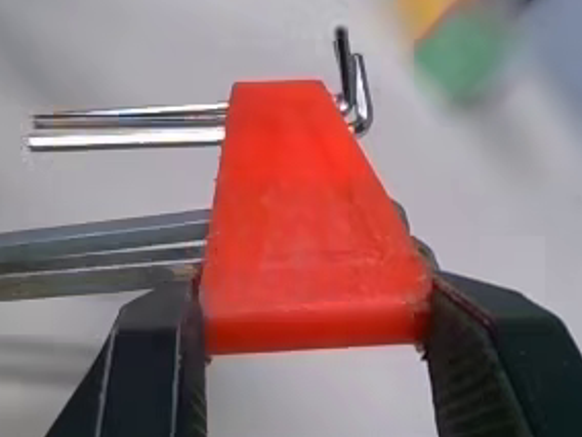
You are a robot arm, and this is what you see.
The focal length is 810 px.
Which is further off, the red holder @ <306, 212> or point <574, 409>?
the red holder @ <306, 212>

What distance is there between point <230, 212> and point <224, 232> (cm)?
0.4 centimetres

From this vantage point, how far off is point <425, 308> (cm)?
9.2 centimetres

